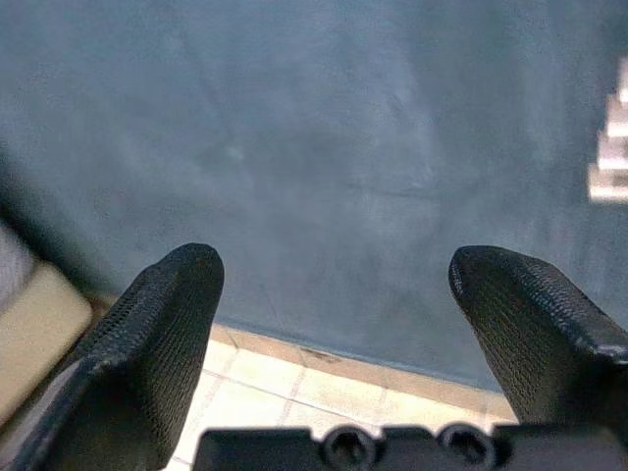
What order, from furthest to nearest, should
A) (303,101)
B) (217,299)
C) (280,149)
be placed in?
(280,149) → (303,101) → (217,299)

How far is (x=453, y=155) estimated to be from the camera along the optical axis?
0.391m

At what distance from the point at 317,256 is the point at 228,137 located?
213 mm

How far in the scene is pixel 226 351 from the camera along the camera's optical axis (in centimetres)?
94.1

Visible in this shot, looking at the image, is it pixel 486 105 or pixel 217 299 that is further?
pixel 486 105

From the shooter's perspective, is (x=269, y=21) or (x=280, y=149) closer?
(x=269, y=21)

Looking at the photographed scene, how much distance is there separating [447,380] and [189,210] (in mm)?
534

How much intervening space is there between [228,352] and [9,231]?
1.796 feet

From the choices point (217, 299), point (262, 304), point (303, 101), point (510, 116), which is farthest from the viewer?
point (262, 304)

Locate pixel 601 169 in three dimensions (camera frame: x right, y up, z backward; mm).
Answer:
(246, 53, -341)

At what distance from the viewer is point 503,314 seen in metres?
0.078

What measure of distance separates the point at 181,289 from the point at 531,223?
42.0 centimetres

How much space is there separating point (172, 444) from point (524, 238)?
440 mm

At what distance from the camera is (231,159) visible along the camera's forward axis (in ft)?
1.681

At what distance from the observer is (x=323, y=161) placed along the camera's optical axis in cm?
45.8

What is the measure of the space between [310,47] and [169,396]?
36.1cm

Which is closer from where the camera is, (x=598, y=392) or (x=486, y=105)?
(x=598, y=392)

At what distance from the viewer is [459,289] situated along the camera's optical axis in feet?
0.326

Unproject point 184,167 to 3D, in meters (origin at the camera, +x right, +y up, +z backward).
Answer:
(-0.182, 0.090, -0.560)

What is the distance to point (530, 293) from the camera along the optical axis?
70mm

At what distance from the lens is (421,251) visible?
502 mm

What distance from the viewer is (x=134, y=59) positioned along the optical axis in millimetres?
455

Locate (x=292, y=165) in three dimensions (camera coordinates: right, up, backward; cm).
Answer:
(-2.6, 7.9, -47.9)
